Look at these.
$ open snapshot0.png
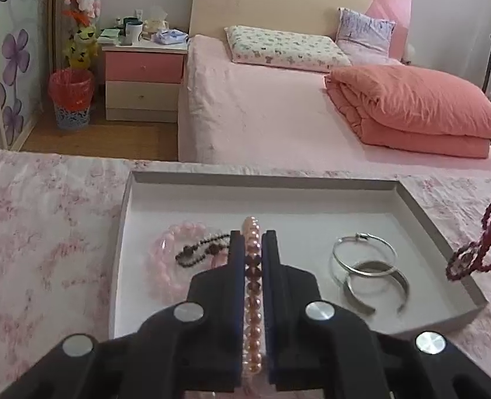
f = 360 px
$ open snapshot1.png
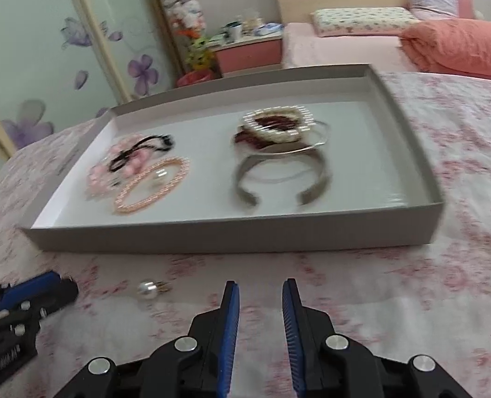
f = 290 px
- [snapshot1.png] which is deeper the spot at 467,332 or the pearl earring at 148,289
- the pearl earring at 148,289
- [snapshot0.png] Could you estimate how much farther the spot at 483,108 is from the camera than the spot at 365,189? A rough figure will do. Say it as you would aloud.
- seventy-seven centimetres
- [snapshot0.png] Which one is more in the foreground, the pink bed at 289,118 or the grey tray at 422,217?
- the grey tray
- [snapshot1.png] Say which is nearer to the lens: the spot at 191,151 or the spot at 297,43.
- the spot at 191,151
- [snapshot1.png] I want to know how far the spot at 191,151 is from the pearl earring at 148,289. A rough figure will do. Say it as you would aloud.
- fourteen centimetres
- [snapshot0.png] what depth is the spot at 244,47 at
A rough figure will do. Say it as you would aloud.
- one hundred sixty-eight centimetres
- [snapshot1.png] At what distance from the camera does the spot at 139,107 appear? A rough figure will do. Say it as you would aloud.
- thirty-three centimetres
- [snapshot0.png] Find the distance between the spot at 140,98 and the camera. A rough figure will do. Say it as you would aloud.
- one hundred eighty-seven centimetres
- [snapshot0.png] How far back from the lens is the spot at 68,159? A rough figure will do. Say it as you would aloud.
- forty-one centimetres
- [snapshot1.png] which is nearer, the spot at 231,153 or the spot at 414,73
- the spot at 231,153
